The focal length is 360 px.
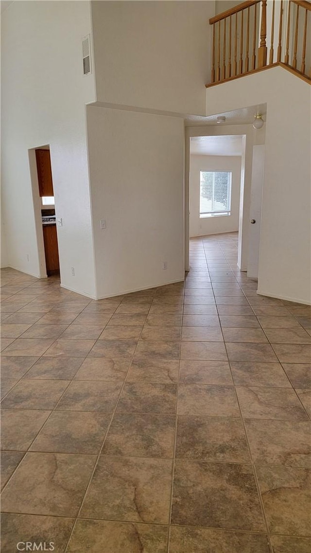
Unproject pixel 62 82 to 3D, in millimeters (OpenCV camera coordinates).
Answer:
(-1234, -2584, 4820)

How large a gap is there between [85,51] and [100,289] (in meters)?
2.95

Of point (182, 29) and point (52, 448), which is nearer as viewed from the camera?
point (52, 448)

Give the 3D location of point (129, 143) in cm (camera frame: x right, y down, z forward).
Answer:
(-36, -182, 495)

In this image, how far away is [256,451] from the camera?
213 centimetres

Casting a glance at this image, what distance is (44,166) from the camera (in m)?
6.32

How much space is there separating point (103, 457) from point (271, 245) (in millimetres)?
3707

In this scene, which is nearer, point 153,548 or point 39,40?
point 153,548

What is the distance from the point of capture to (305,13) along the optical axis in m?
4.36

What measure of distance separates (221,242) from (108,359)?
7477mm

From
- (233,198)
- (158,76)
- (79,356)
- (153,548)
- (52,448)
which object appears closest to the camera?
(153,548)

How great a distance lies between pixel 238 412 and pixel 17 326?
2.82 m

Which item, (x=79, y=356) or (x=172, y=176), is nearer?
(x=79, y=356)

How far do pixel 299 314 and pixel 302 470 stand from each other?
104 inches

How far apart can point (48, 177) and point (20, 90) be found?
140 cm

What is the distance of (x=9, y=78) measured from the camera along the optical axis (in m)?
6.11

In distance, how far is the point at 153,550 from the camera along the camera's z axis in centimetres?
154

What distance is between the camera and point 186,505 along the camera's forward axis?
1.77 m

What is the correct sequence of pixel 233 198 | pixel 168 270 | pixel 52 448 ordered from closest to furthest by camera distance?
pixel 52 448 → pixel 168 270 → pixel 233 198

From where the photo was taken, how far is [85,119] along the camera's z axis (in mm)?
4492

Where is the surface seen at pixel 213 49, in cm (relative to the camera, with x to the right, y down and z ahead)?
(87, -344, 548)

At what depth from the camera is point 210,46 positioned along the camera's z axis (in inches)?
215

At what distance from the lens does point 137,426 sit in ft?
7.79
